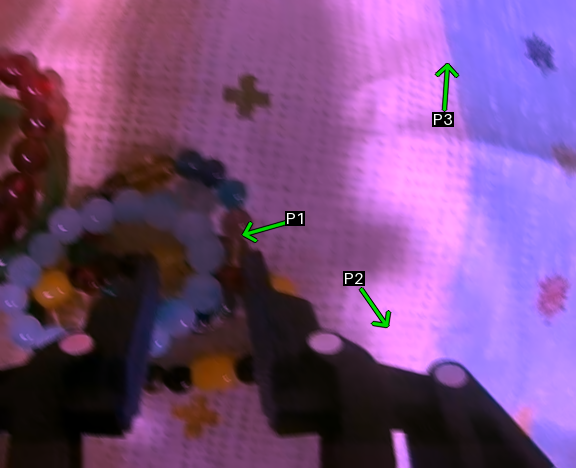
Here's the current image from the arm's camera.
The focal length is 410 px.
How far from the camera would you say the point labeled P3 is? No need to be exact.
6 inches.
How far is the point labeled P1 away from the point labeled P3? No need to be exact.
4 inches.
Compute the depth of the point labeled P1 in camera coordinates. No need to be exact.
5 inches.
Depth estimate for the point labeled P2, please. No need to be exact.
5 inches.
